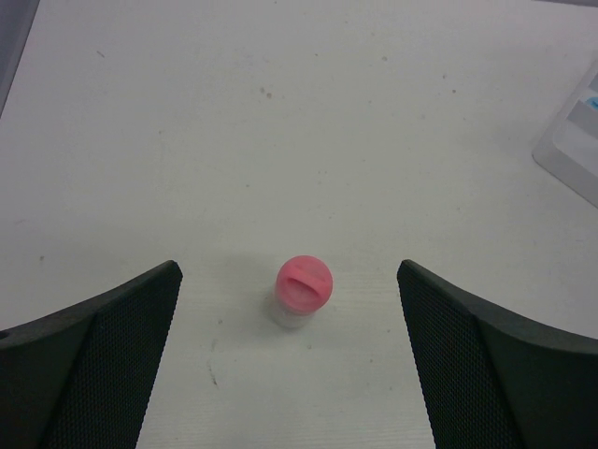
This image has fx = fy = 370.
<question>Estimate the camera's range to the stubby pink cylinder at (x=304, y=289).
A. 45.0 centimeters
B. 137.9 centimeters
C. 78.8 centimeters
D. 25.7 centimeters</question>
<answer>D.</answer>
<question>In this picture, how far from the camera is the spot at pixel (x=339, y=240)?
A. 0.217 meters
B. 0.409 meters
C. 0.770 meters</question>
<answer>B.</answer>
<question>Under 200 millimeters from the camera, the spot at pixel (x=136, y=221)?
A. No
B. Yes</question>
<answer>A.</answer>
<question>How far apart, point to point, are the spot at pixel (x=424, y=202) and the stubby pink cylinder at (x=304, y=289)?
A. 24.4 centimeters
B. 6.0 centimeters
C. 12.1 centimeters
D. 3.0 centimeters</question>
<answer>A.</answer>
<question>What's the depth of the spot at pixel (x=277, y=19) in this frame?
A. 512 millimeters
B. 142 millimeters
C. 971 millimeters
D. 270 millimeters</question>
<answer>A.</answer>
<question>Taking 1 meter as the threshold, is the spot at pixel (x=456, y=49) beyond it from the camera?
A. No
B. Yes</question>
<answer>A.</answer>
